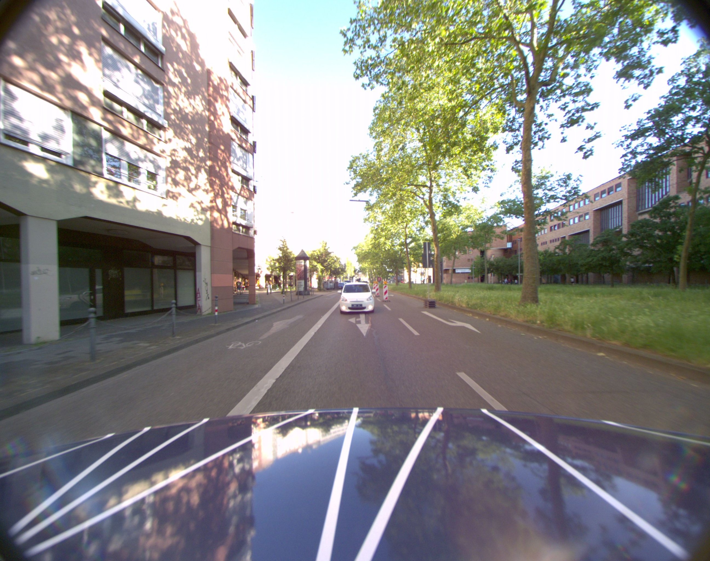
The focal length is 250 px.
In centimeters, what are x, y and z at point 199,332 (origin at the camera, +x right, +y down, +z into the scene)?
(-516, 163, 818)

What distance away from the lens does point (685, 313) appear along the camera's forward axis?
31.7 ft

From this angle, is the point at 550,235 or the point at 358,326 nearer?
the point at 358,326

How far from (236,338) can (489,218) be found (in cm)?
3736

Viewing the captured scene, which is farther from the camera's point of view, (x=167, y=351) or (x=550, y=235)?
(x=550, y=235)

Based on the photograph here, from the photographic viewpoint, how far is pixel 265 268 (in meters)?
56.9

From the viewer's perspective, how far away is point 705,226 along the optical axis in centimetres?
2150

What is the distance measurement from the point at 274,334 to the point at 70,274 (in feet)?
25.3

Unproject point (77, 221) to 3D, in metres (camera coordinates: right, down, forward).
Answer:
(-7.66, -1.70, 6.85)

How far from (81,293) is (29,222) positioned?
4.19 meters

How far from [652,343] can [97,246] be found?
53.8ft

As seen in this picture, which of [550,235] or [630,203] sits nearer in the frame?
[630,203]

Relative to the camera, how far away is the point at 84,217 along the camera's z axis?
7.01m

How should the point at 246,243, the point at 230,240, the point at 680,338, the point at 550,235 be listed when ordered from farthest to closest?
the point at 550,235 → the point at 246,243 → the point at 230,240 → the point at 680,338

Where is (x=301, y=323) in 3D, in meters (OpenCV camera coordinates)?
(-2.29, 1.65, 10.35)

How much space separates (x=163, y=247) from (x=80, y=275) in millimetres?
2871

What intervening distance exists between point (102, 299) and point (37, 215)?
4693 millimetres

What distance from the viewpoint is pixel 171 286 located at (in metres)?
12.6

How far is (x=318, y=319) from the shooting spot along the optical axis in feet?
36.4

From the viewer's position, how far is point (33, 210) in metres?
6.05

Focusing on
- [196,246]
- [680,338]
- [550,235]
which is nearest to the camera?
[680,338]

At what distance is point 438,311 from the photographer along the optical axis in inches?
533

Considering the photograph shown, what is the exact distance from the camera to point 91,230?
27.2 ft
